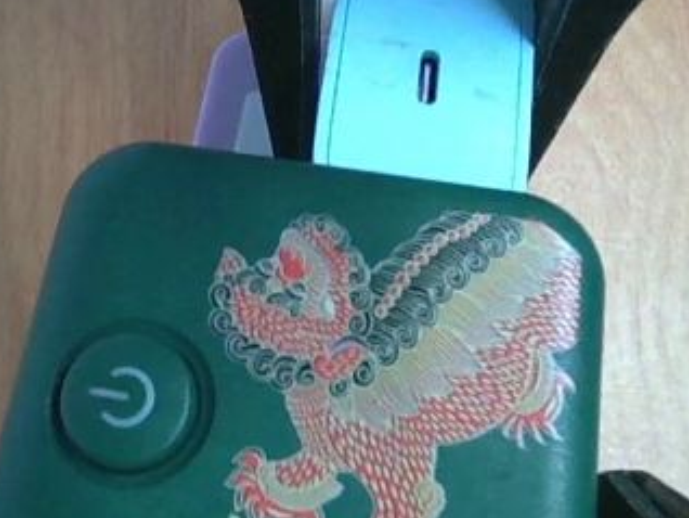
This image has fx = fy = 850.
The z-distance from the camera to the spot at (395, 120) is 10.5 cm.
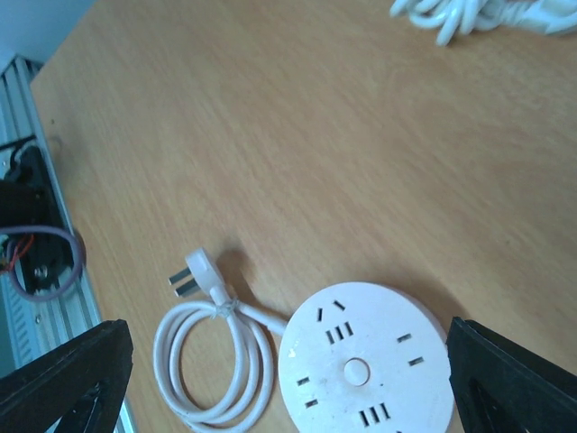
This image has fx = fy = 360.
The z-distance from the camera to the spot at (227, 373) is 26.8 cm.
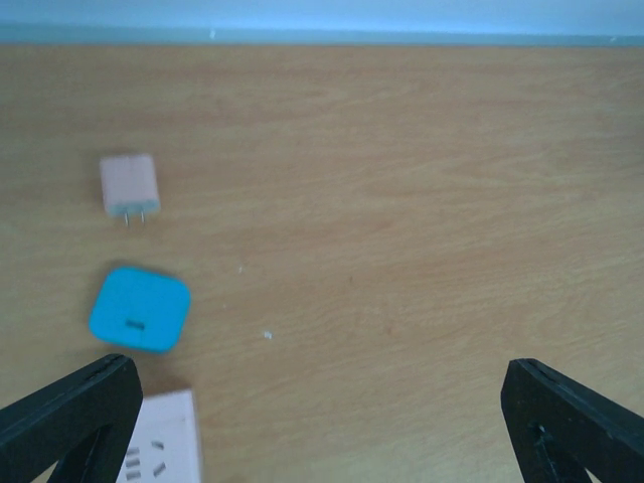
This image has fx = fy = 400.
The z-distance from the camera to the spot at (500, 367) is 37.2 cm.
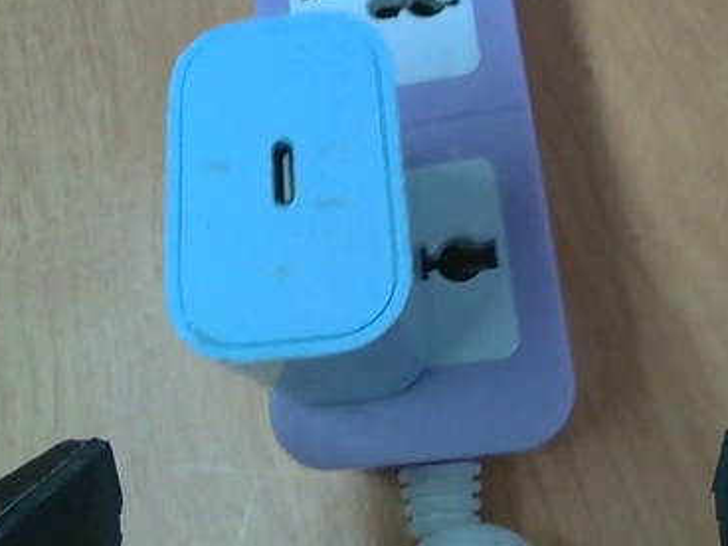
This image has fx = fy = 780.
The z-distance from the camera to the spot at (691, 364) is 14.4 cm.
